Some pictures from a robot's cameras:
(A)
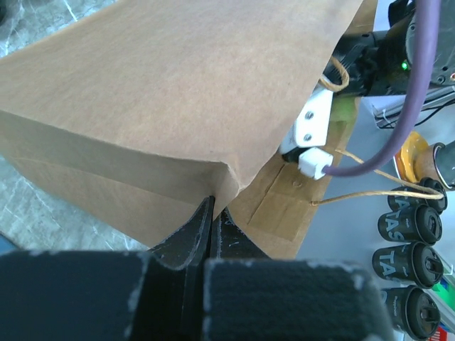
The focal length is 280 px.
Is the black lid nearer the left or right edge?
right
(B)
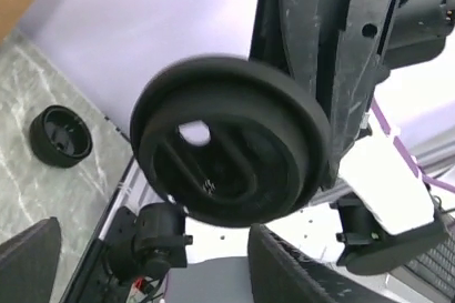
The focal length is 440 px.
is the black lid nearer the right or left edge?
left
